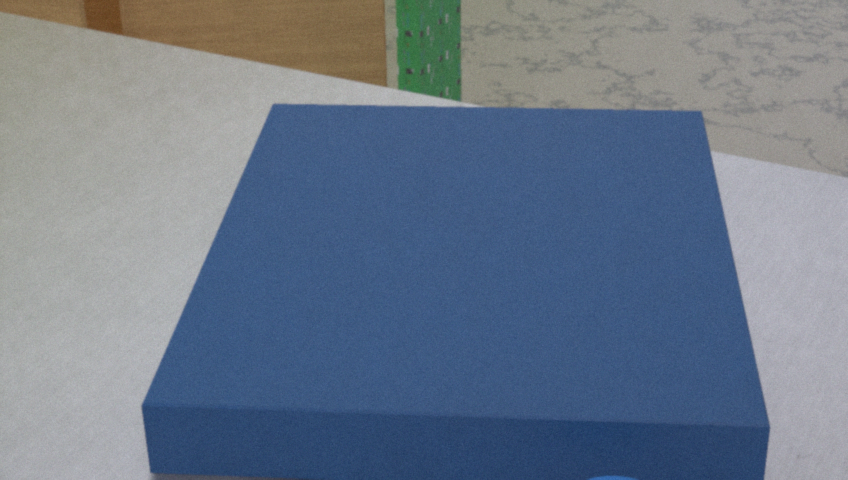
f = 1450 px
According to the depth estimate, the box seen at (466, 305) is 51.8 centimetres from the camera.
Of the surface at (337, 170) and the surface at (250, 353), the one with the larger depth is the surface at (337, 170).
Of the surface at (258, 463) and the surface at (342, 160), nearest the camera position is the surface at (258, 463).
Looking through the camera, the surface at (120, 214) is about 64.8 centimetres away.
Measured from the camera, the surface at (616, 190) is 59.7 centimetres away.
